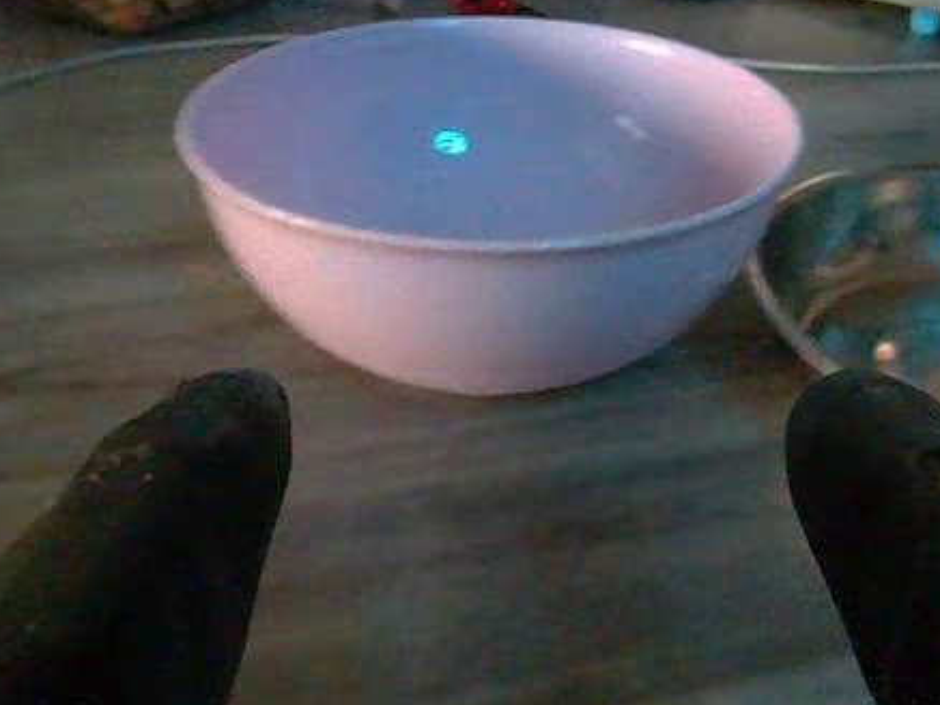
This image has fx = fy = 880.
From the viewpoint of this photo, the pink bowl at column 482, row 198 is 9.8 inches away.
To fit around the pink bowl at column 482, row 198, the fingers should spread 4.5 inches.
